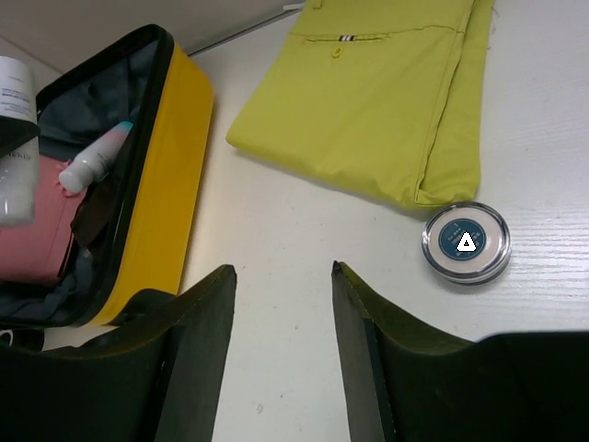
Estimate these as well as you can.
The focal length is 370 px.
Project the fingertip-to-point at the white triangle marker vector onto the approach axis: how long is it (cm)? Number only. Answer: 8.5
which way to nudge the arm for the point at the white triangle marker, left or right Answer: right
